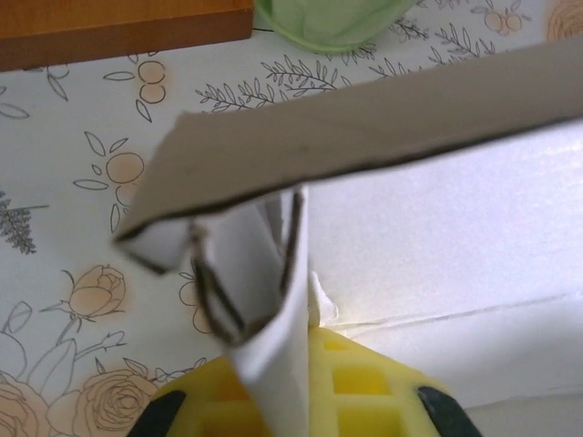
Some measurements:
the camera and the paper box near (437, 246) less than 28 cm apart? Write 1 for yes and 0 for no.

1

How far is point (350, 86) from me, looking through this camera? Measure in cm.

Roughly 14.3 cm.

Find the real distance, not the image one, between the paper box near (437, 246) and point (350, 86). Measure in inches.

Close to 2.8 in.

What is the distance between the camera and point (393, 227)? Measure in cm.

Estimated at 12.6 cm.

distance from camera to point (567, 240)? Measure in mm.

I'd say 134 mm.

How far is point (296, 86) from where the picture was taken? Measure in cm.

Roughly 14.0 cm from the viewpoint.

